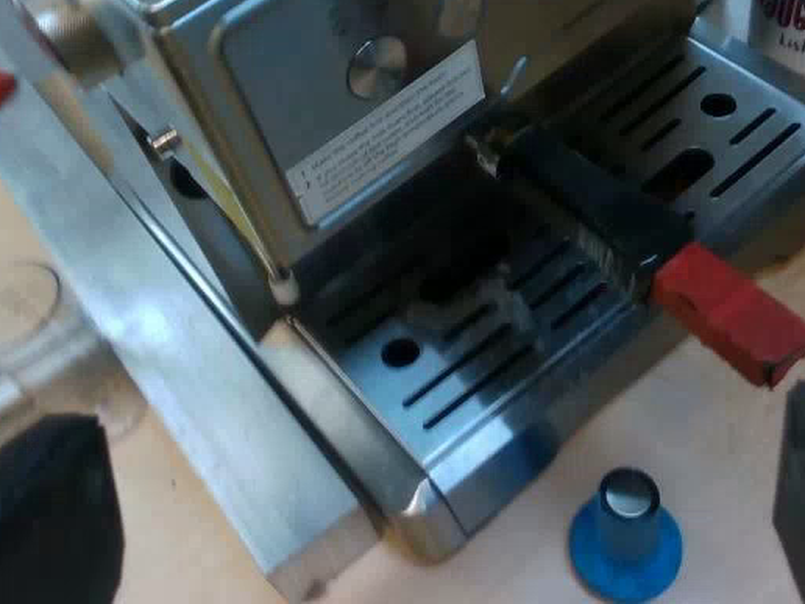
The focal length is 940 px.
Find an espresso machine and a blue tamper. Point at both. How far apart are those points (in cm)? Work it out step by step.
Espresso machine: at (300, 38), depth: about 23.7 cm
Blue tamper: at (626, 548), depth: about 39.8 cm
Gap in the image plane: about 21.2 cm
Depth gap = 39.8 - 23.7 = 16.1 cm
Straight-line distance = sqrt(gap in the image plane^2 + depth gap^2) = sqrt(21.2^2 + 16.1^2) = 26.6 cm
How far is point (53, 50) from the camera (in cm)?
27.8
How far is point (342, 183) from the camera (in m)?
0.278
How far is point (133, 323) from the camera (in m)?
0.499
